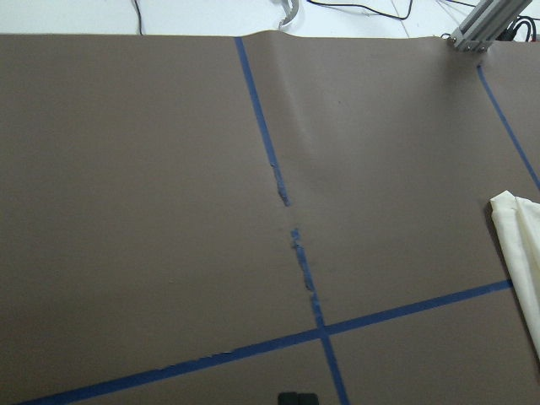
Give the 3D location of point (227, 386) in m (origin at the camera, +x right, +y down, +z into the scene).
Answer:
(-0.040, 0.167, 0.361)

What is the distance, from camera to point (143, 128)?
44.3 cm

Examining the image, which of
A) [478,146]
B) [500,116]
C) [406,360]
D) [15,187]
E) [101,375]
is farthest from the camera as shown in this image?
[500,116]

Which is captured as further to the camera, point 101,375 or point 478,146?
point 478,146

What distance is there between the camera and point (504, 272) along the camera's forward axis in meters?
0.490

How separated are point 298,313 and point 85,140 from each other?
0.952 ft

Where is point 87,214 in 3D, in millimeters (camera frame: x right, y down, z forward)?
(-182, 10, 390)

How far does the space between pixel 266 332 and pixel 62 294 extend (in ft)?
0.631

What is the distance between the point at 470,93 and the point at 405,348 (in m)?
0.416

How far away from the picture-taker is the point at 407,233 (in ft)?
1.566

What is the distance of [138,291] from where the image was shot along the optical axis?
1.226 feet

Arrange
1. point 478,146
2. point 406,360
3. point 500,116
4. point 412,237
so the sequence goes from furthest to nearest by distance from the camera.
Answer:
point 500,116 > point 478,146 > point 412,237 > point 406,360

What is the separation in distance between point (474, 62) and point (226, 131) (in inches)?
17.77

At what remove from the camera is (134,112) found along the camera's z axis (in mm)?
448

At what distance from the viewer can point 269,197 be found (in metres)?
0.450

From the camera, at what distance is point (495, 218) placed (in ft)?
1.714

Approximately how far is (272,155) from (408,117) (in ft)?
0.725

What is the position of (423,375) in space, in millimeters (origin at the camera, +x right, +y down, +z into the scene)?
(161, 180, 411)

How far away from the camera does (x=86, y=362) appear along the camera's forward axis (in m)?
0.340

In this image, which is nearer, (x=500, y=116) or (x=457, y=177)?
(x=457, y=177)

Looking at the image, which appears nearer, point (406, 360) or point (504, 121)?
point (406, 360)

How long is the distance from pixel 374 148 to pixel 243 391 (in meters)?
0.334

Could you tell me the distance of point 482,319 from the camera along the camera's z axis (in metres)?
0.455
